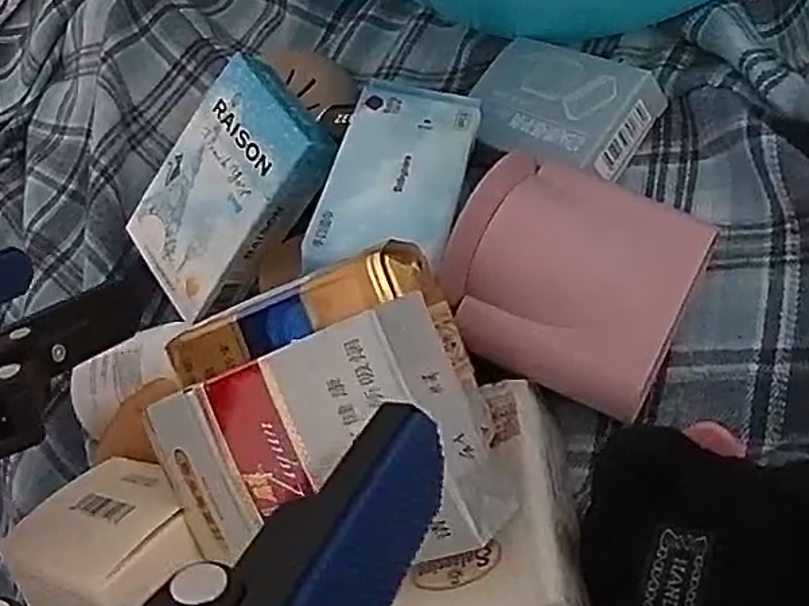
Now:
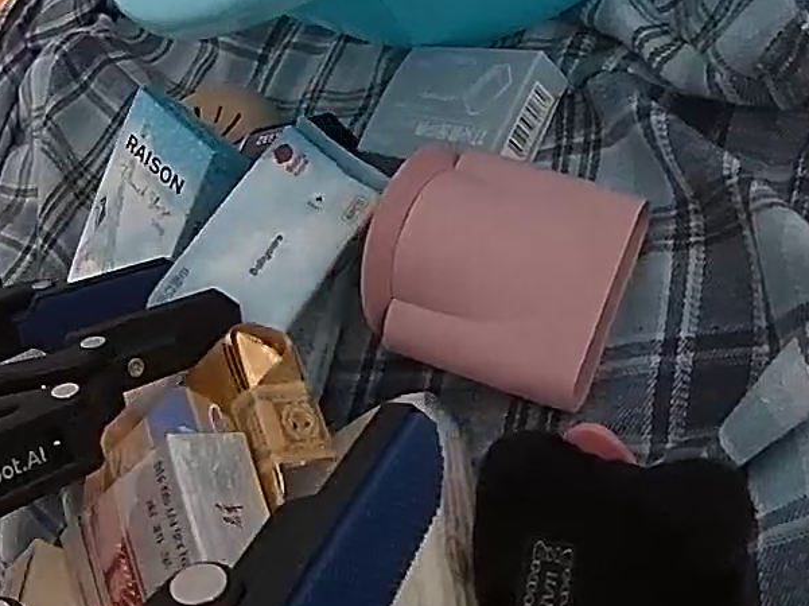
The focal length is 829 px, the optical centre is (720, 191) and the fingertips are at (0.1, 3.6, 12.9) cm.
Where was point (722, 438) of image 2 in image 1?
out of view
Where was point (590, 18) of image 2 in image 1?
[693, 33]
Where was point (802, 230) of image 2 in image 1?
out of view
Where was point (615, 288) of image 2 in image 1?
[686, 307]
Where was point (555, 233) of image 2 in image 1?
[626, 250]
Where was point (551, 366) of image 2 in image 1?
[613, 376]
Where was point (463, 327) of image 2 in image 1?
[532, 330]
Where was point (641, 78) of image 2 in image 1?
[746, 98]
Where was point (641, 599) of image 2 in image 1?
[771, 587]
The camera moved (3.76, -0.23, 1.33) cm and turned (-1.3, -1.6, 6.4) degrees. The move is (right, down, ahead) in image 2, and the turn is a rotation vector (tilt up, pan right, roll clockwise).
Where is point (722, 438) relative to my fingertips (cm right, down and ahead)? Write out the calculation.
Same point in image 1: out of view, so can't triangulate
Depth ~ 17.6 cm
Right of the camera ~ 0.0 cm
Down from the camera ~ 5.4 cm
Offset = (right, down, depth) - fingertips = (0.0, 5.4, 17.6) - (0.1, 3.6, 12.9) = (-0.1, 1.8, 4.7) cm
Between the fingers? no
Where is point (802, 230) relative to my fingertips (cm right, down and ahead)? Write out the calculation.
Same point in image 1: out of view, so can't triangulate
Depth ~ 19.4 cm
Right of the camera = (x - centre x) * depth / focal length = (802 - 720) * 19.4 / 829 = 1.9 cm
Down from the camera = (y - centre y) * depth / focal length = (230 - 191) * 19.4 / 829 = 0.9 cm
Offset = (right, down, depth) - fingertips = (1.9, 0.9, 19.4) - (0.1, 3.6, 12.9) = (1.8, -2.7, 6.5) cm
Between the fingers? no
